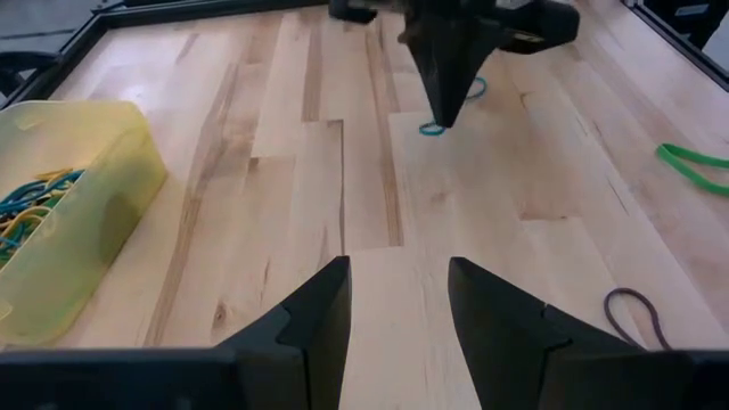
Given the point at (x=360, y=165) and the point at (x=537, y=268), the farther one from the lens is the point at (x=360, y=165).
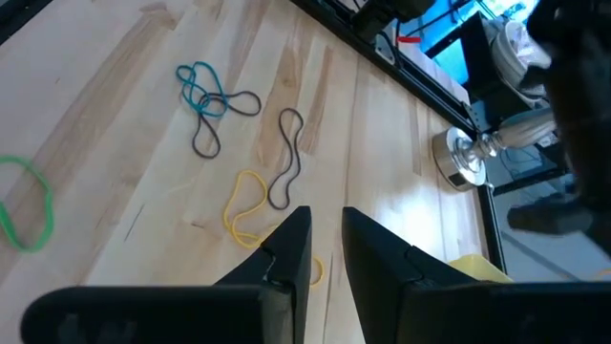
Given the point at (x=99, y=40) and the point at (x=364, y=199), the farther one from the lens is the point at (x=364, y=199).
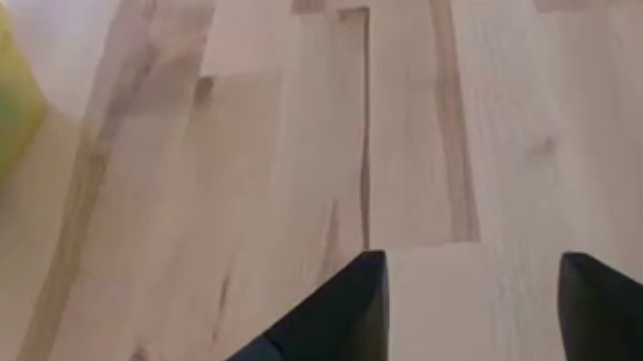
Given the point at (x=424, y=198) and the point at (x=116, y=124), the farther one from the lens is the point at (x=116, y=124).
